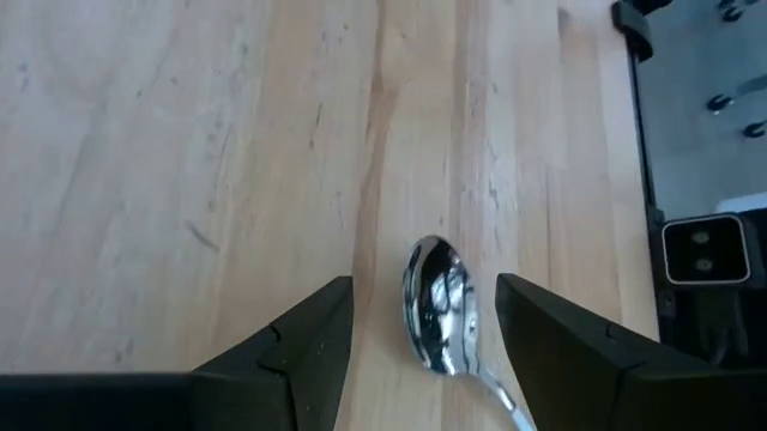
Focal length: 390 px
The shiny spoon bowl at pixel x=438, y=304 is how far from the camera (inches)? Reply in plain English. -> The z-distance from the camera to the shiny spoon bowl at pixel x=438, y=304 is 5.8 in.
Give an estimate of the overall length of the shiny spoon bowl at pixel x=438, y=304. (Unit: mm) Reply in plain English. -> The maximum extent of the shiny spoon bowl at pixel x=438, y=304 is roughly 57 mm.
